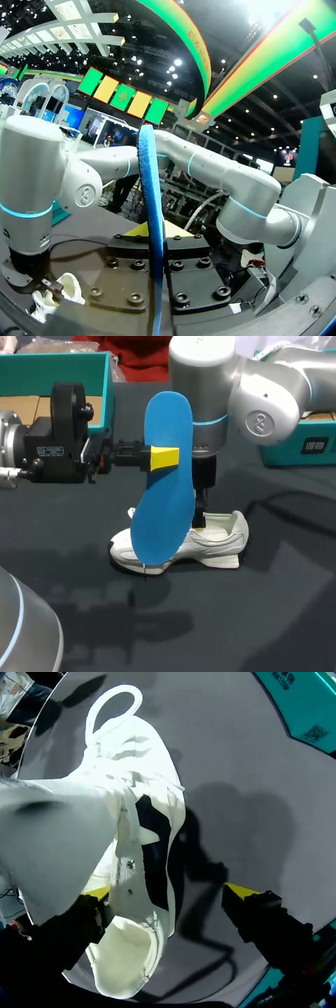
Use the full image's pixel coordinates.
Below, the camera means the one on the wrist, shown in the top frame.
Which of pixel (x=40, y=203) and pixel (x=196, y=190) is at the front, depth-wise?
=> pixel (x=40, y=203)
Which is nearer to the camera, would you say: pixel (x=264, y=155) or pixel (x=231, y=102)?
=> pixel (x=231, y=102)
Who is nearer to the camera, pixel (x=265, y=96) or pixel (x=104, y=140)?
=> pixel (x=265, y=96)
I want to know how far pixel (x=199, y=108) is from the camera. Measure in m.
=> 6.19
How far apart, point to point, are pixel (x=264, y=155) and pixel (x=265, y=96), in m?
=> 3.50
